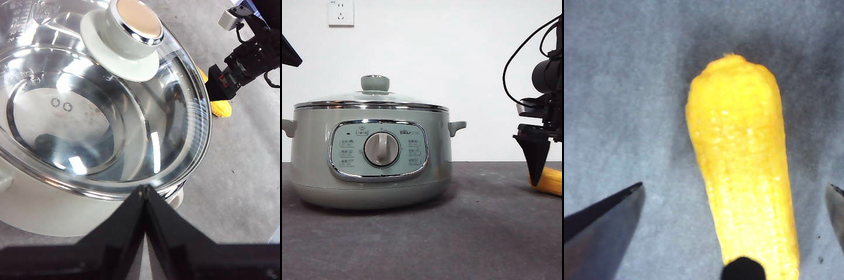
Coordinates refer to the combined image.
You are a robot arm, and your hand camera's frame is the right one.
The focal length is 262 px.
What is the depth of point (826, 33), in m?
0.130
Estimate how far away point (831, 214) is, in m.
0.126
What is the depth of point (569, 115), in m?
0.149
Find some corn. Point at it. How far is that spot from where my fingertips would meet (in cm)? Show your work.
Where the fingertips would meet: at (740, 189), depth ≈ 13.4 cm
Corn: at (744, 175), depth ≈ 10.9 cm
Forward = object depth - fingertip depth = 10.9 - 13.4 = -2.5 cm
Right of the fingertips ≈ 0.2 cm
Down from the fingertips ≈ -1.1 cm
Total distance = √(forward² + right² + down²) = √((-2.5)² + 0.2² + (-1.1)²) = 2.7 cm
